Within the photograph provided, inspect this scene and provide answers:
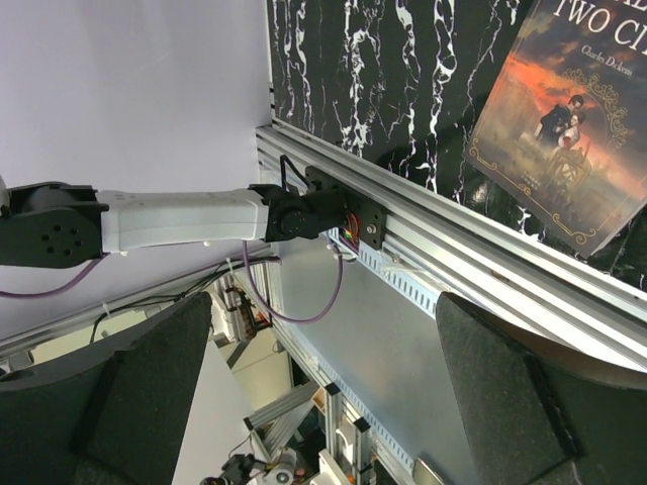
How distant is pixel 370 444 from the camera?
827 mm

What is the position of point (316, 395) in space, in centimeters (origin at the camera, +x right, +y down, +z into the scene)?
(-6.4, 90.9, 241.3)

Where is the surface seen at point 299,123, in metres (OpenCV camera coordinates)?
(-0.047, -0.207, 0.664)

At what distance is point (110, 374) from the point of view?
0.260ft

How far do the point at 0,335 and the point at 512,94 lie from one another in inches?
35.24

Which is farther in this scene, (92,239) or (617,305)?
(92,239)

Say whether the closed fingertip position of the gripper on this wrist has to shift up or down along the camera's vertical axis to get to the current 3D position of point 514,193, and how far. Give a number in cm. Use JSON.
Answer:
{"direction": "up", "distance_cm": 6.7}

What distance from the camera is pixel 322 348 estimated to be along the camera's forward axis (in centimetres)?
88.4

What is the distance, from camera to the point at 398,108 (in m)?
0.463

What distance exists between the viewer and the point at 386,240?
22.22 inches

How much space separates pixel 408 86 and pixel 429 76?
31 mm

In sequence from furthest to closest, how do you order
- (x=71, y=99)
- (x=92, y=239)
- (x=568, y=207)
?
(x=71, y=99) > (x=92, y=239) > (x=568, y=207)

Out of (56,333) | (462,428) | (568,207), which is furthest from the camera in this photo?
(56,333)

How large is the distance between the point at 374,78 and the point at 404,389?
47.5 centimetres

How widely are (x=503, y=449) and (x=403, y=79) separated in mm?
424

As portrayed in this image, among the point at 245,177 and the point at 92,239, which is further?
the point at 245,177

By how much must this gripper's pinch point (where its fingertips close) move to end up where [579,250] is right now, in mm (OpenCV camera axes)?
(200, -17, 158)

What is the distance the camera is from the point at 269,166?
82.2 centimetres

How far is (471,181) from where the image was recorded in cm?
40.9

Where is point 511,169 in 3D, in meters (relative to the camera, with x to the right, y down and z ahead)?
(0.160, -0.068, 0.344)

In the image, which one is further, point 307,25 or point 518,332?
point 307,25

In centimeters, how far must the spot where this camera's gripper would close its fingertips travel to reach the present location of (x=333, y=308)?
63.9

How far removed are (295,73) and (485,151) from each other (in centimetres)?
37.8

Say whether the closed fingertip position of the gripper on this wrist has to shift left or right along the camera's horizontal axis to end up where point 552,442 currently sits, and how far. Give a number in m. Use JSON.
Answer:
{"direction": "right", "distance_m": 0.044}

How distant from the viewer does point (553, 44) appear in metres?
0.284

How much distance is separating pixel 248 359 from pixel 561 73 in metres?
3.357

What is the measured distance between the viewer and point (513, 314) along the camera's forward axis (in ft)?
1.369
